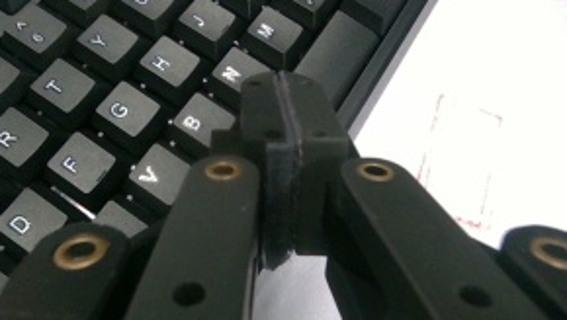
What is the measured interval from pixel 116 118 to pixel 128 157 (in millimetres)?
11

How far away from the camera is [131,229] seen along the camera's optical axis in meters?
0.104

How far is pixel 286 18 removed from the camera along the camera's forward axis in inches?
5.18

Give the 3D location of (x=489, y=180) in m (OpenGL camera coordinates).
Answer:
(0.068, -0.007, -0.146)

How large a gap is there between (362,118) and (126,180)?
0.263 feet

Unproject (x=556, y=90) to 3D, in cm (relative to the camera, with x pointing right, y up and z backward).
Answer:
(9.9, 2.6, -16.3)

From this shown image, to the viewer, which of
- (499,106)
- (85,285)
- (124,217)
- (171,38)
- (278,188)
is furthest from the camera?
(499,106)

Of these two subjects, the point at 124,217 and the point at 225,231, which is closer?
the point at 225,231

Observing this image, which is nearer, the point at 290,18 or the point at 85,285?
the point at 85,285

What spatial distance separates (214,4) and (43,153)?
0.217ft

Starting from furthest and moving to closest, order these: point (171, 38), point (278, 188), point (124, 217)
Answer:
point (171, 38) > point (124, 217) > point (278, 188)

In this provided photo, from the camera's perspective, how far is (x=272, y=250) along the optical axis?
0.288 feet

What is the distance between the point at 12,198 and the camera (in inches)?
4.10

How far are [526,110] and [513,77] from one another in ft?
0.045

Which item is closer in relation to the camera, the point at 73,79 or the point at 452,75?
the point at 73,79

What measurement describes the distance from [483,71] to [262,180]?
11.6 centimetres

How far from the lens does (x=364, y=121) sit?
0.481ft

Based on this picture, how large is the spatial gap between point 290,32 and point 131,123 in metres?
0.055

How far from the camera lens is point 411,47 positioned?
16.0cm

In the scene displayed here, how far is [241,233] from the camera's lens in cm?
6.2

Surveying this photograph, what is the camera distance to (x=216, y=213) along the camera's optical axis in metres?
0.066

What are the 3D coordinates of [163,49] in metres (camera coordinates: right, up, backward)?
(-0.035, 0.032, -0.121)

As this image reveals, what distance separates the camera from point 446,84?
6.17 inches
